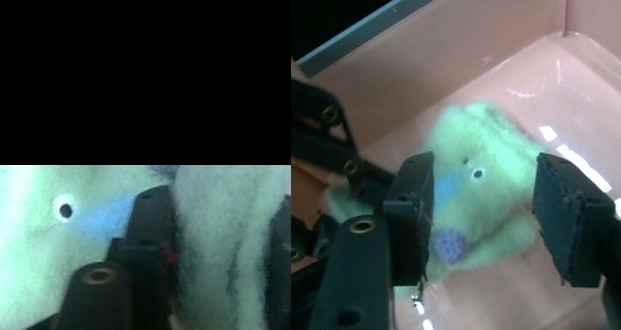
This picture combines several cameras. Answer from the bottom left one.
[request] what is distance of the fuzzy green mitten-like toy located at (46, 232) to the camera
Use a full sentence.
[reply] The scene depth at the fuzzy green mitten-like toy located at (46, 232) is 10.0 cm.
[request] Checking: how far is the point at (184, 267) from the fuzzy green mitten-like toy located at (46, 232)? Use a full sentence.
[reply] The point at (184, 267) and the fuzzy green mitten-like toy located at (46, 232) are 4.1 cm apart.
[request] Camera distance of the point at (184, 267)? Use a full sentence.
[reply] The camera is separated from the point at (184, 267) by 8.0 cm.
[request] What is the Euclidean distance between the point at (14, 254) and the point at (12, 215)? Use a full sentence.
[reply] The Euclidean distance from the point at (14, 254) to the point at (12, 215) measures 1.2 cm.
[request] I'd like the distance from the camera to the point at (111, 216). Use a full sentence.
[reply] The z-distance from the camera to the point at (111, 216) is 9.3 cm.
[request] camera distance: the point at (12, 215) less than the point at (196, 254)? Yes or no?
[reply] No
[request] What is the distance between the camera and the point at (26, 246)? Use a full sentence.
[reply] Looking through the camera, the point at (26, 246) is about 10.0 cm away.
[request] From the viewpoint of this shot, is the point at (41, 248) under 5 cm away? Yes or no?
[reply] No
